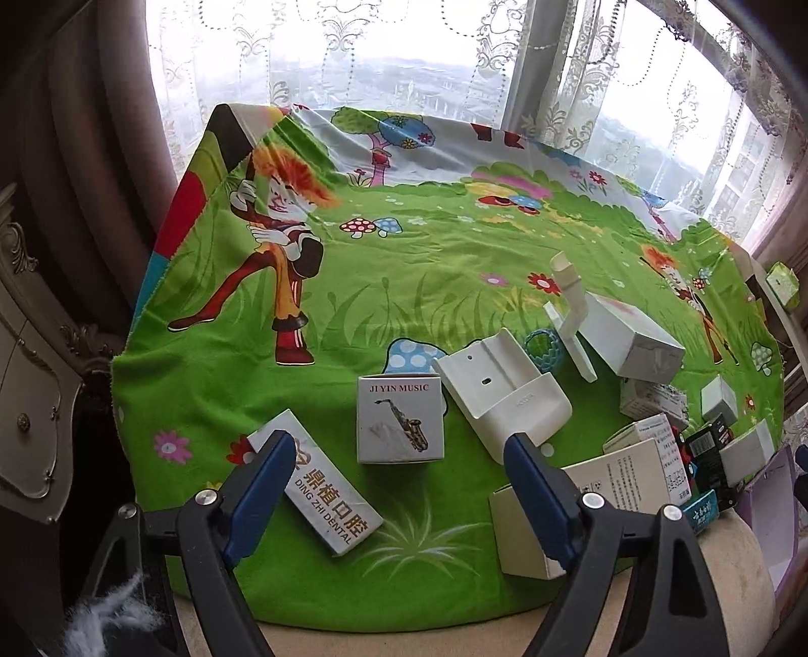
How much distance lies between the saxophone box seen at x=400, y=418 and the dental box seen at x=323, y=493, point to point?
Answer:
2.2 inches.
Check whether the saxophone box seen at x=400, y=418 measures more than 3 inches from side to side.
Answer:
No.
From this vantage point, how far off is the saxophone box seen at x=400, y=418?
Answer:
5.5 inches.
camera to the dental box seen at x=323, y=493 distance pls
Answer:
5.5 inches.
